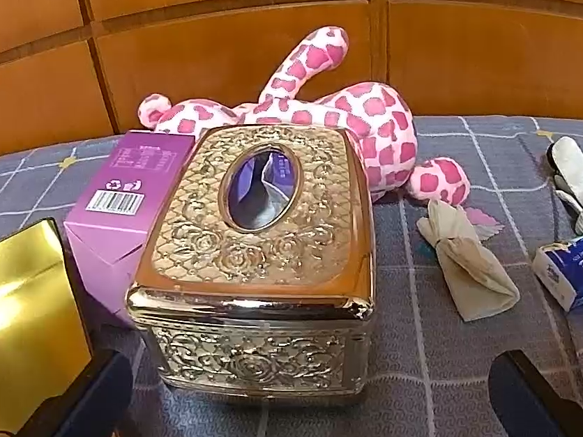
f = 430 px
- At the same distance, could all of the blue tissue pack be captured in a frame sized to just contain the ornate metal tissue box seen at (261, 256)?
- Yes
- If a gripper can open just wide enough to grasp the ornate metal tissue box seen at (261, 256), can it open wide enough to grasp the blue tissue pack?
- Yes
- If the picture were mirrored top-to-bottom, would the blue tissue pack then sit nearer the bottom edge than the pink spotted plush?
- No
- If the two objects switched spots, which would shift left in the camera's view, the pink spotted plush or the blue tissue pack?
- The blue tissue pack
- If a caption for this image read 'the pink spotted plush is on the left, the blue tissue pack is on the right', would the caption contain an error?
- No
